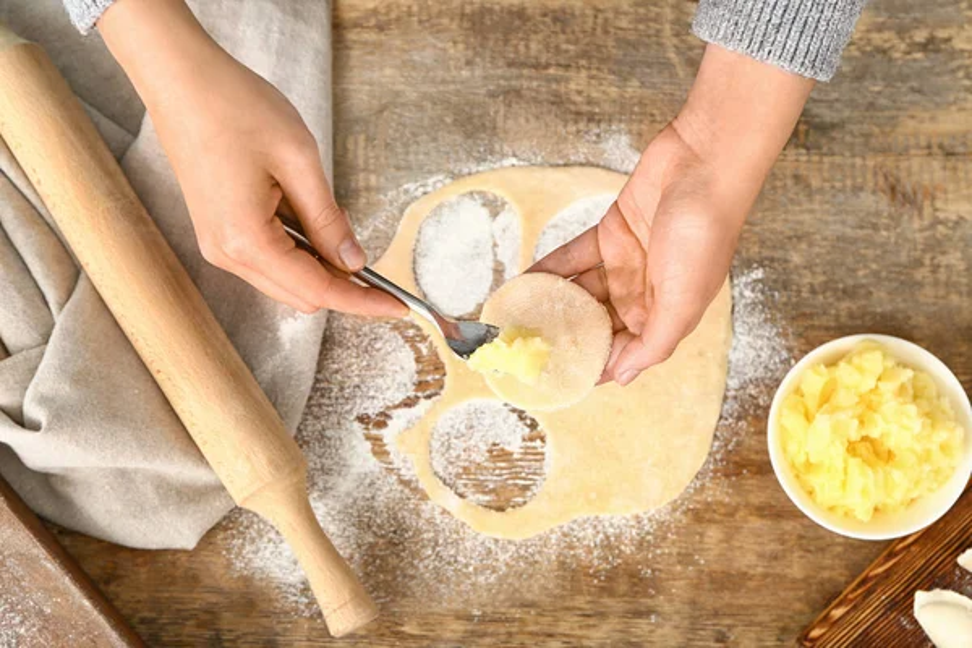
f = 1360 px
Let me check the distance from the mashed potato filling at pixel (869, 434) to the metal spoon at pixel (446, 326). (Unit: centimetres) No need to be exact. 27 centimetres
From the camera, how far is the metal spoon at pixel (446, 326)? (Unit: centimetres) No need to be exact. 84 centimetres
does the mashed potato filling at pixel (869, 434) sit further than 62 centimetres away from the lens yes
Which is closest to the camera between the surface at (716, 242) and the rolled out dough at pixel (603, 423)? the surface at (716, 242)
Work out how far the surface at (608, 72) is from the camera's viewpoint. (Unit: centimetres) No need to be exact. 93 centimetres
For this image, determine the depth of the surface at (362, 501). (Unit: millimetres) 914 millimetres
